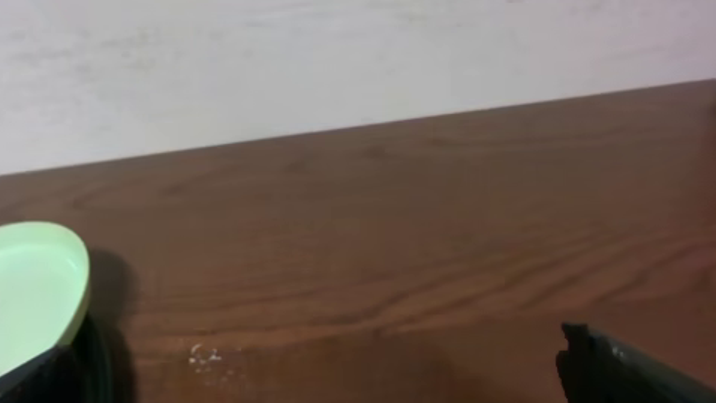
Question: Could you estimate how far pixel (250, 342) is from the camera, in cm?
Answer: It's 32.3 centimeters away.

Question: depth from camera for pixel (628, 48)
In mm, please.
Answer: Maybe 612 millimeters.

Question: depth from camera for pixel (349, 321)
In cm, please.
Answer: Estimated at 33.4 centimeters.

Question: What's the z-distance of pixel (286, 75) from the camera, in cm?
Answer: It's about 56.8 centimeters away.

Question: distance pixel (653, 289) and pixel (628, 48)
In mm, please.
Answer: The distance is about 381 millimeters.

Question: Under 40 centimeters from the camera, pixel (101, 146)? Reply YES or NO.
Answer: NO.

